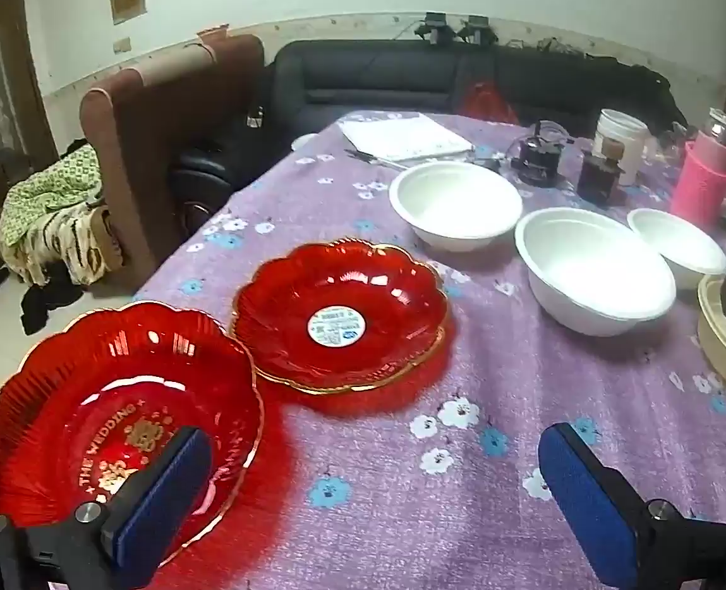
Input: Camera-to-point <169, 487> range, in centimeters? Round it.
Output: 8 cm
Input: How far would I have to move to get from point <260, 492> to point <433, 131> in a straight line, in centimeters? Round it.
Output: 62 cm
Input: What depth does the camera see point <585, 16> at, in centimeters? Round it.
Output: 116 cm
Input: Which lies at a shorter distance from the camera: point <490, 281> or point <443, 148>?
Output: point <490, 281>
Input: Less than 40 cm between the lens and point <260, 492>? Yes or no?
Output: yes
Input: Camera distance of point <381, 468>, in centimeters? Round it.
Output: 21 cm
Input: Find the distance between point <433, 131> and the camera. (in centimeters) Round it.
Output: 63 cm
